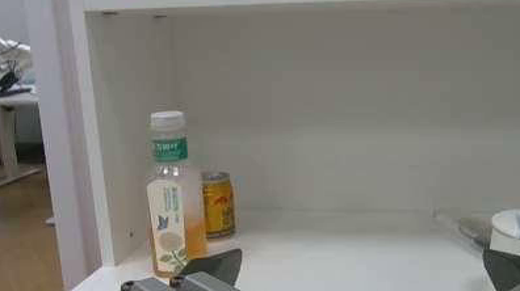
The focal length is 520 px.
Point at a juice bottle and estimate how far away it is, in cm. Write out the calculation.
Location: (175, 192)
Endpoints: (147, 195), (201, 191)
Apparent size = √((201 − 147)² + (195 − 191)²) = 54 px
Real size ≈ 6.3 cm
Depth = focal length × real size ÷ apparent size = 520 × 6.3 ÷ 54 = 60.7 cm
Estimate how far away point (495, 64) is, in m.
0.80
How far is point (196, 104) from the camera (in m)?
0.87
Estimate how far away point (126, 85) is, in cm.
70.8
